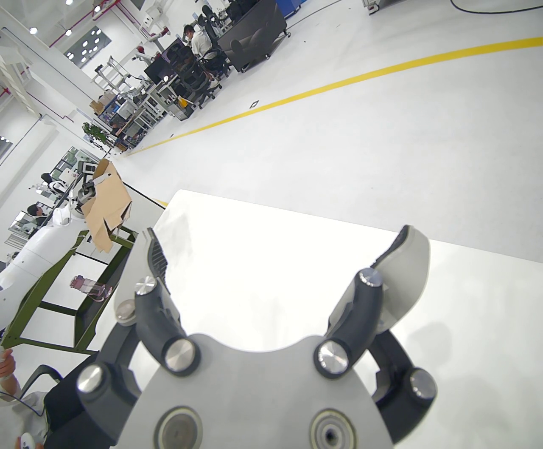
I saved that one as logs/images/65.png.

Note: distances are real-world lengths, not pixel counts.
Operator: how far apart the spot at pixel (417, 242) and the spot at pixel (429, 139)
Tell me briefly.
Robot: 124.2 centimeters
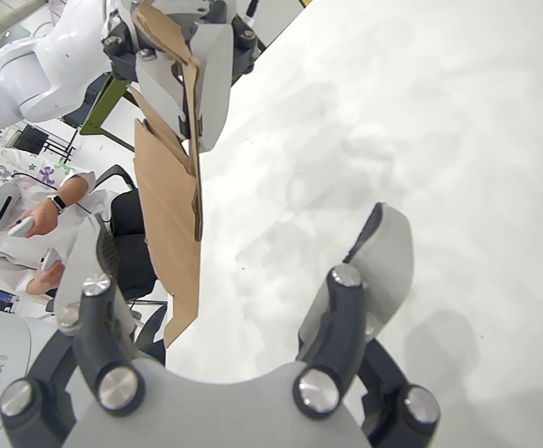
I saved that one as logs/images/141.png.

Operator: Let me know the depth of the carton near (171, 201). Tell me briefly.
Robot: Looks like 14.7 centimeters.
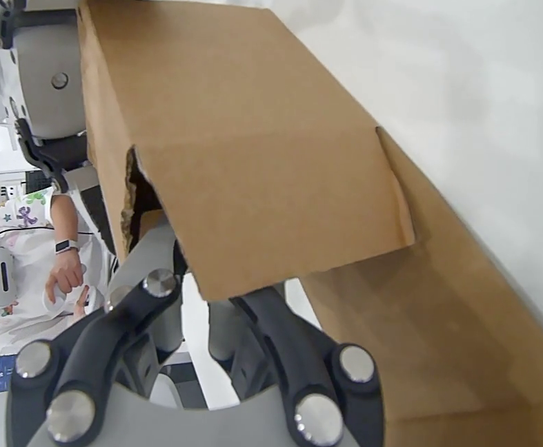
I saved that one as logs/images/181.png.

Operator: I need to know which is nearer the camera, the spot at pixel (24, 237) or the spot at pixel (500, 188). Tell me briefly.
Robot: The spot at pixel (500, 188) is closest.
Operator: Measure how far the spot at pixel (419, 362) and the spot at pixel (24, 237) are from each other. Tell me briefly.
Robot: Close to 98.1 centimeters.
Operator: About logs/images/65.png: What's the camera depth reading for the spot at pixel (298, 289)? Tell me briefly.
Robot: Roughly 32.4 centimeters.
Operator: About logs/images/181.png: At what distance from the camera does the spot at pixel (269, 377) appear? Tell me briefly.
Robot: It's roughly 7.4 centimeters from the lens.
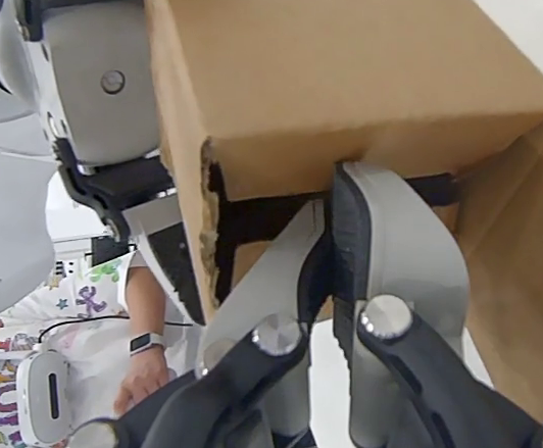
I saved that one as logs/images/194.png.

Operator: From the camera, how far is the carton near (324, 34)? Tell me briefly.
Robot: 10.9 centimeters from the camera.
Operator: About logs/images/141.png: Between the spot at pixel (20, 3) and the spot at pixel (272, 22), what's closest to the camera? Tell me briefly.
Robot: It looks like the spot at pixel (272, 22) is nearer.
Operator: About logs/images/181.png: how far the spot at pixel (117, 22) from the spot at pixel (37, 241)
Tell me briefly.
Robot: 92.7 centimeters
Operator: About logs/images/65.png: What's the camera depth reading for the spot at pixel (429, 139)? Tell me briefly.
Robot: The camera is 96.5 centimeters from the spot at pixel (429, 139).
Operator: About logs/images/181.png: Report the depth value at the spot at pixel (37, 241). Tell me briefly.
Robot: About 79.8 centimeters from the camera.
